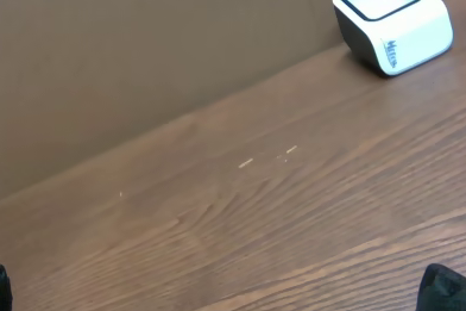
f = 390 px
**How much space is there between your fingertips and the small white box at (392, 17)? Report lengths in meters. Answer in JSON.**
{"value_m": 0.434}

